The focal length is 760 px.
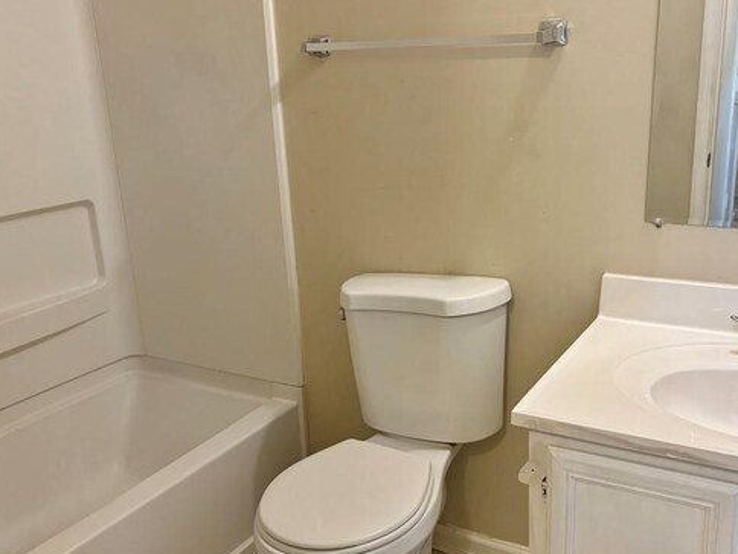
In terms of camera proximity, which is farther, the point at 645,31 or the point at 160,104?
the point at 160,104

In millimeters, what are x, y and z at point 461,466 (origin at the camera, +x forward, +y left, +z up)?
(2061, -253, -519)

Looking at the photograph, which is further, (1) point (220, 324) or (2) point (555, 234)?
(1) point (220, 324)

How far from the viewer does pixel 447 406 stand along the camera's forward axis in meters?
1.85

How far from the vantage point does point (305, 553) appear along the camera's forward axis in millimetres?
1496

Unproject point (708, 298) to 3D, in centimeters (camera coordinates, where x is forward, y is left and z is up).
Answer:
(156, -71, -4)

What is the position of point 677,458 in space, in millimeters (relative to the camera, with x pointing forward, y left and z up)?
(1158, -478, -281)

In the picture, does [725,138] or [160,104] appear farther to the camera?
[160,104]

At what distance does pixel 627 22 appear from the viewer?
155 cm

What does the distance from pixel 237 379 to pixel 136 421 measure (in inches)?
15.9

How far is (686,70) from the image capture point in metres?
1.52

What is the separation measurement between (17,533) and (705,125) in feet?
6.78

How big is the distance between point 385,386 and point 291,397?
0.45 m

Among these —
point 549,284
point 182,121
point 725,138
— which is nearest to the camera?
point 725,138

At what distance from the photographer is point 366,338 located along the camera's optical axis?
1894 mm

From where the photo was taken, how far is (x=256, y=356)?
2284 millimetres

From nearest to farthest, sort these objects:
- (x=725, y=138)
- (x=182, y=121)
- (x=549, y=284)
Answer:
(x=725, y=138) < (x=549, y=284) < (x=182, y=121)

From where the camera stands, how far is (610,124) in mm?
1623

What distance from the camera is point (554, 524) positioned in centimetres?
132

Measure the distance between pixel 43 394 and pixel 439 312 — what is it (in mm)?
1250

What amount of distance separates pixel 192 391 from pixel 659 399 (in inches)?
59.5

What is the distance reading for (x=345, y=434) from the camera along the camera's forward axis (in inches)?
88.0

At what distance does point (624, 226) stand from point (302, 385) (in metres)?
1.05
